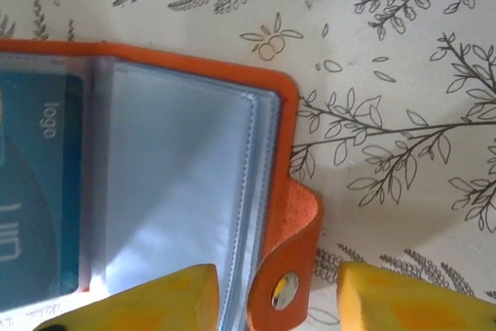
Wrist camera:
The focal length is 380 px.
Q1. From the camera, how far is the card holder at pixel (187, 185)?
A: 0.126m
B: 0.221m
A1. A: 0.126m

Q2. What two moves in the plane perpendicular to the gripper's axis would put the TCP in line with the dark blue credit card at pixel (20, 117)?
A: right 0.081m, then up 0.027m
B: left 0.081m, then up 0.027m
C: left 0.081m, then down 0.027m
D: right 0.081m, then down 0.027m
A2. B: left 0.081m, then up 0.027m

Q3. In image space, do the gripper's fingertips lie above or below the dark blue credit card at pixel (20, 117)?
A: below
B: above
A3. A: below

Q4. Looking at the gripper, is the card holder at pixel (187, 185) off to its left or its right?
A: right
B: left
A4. B: left

